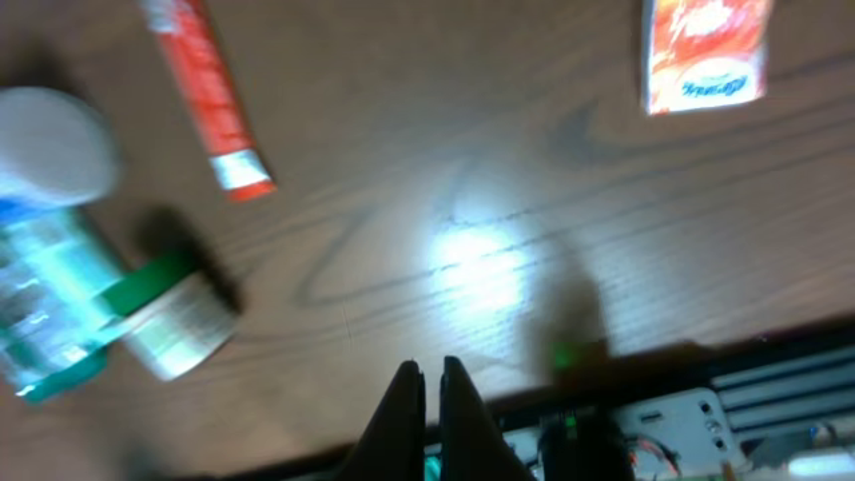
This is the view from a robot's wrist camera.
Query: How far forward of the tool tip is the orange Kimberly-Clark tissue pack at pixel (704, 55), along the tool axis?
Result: 0.156 m
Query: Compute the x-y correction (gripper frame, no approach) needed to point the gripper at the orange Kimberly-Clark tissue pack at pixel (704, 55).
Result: 0.136 m right, 0.066 m up
